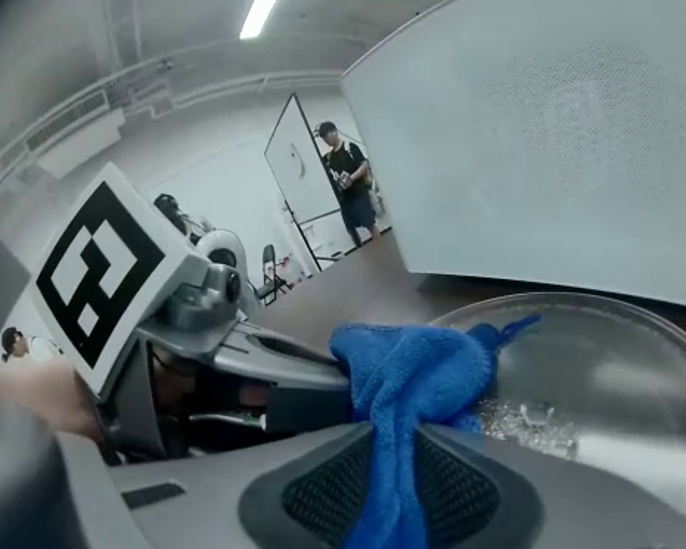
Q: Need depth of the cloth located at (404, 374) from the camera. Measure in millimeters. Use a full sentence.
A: The distance from the camera to the cloth located at (404, 374) is 101 mm.
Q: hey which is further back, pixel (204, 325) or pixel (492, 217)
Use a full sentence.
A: Of pixel (204, 325) and pixel (492, 217), the one farther from the camera is pixel (492, 217).
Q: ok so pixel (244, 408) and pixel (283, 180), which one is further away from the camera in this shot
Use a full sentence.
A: Between pixel (244, 408) and pixel (283, 180), the greater distance from the camera belongs to pixel (283, 180).
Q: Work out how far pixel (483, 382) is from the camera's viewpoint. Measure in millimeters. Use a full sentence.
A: The estimated depth of pixel (483, 382) from the camera is 92 mm.
